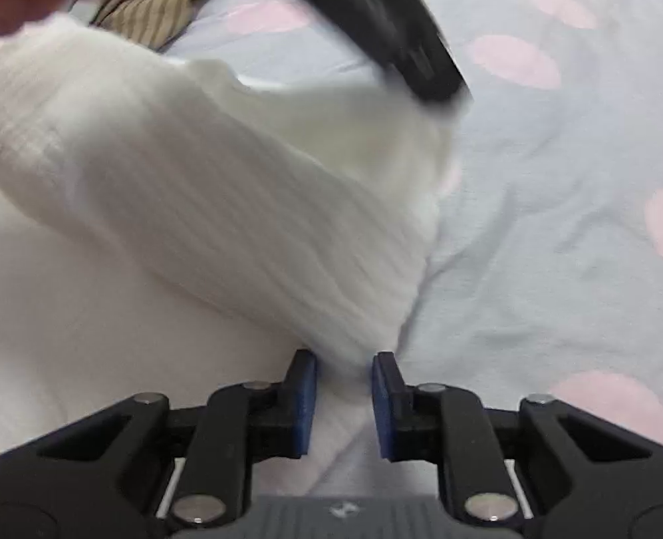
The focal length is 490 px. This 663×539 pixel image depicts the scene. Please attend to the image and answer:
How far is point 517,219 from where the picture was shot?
9.12 inches

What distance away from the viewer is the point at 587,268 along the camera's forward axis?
0.215 m

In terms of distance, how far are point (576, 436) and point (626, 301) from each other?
6.04 inches

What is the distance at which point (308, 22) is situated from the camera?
335 mm

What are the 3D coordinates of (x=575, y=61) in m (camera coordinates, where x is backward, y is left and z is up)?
(-0.328, -0.188, 0.159)

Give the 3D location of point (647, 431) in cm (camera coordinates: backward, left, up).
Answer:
(-16.8, -12.9, -6.8)

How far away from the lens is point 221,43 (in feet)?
1.040

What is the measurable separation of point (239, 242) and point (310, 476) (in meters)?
0.081

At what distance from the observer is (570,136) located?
272mm

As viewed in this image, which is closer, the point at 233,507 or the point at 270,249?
the point at 233,507

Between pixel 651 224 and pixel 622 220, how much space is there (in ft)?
0.065

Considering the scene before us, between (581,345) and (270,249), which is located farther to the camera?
(581,345)

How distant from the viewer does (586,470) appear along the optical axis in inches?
2.44

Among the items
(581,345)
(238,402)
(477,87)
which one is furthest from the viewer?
(477,87)

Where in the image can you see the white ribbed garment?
(123, 171)

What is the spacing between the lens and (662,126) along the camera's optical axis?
288 millimetres

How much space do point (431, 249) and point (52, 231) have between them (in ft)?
0.530

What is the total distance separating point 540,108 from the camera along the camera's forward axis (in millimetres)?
287
